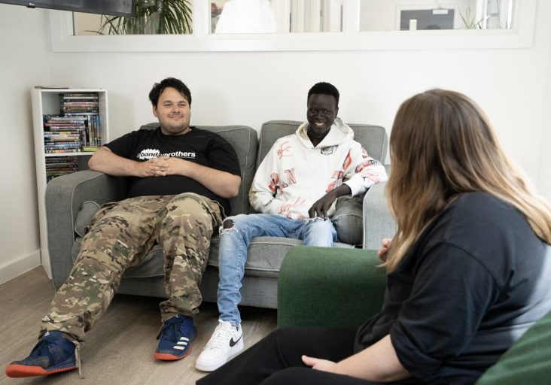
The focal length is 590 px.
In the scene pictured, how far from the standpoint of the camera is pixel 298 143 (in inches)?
112

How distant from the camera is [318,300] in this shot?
159 cm

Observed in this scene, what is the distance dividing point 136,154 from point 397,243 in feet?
6.74

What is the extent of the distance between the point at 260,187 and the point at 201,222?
1.57 ft

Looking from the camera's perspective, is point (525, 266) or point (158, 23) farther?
point (158, 23)

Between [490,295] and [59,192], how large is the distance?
6.90 feet

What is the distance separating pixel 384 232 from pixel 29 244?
2.12 meters

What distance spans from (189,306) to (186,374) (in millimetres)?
280

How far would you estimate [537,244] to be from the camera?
107 cm

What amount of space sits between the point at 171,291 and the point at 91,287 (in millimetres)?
309

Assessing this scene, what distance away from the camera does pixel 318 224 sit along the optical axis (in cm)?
247

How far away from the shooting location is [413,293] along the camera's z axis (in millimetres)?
1084

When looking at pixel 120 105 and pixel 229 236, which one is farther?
pixel 120 105

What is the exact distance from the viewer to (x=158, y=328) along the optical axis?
2.58m

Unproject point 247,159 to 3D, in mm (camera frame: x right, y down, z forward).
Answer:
(-148, -175, 3078)

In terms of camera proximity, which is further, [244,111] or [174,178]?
[244,111]

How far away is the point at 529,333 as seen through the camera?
1.00 metres

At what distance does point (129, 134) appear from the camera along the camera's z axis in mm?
3104

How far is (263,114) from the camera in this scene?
3396mm

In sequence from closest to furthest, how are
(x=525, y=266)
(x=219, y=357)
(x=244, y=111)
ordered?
(x=525, y=266) < (x=219, y=357) < (x=244, y=111)

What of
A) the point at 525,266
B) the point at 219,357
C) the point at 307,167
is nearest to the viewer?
the point at 525,266

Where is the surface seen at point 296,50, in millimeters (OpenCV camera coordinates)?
(119, -792, 3264)

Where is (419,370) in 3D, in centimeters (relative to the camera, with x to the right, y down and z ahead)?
(26, 32, 107)
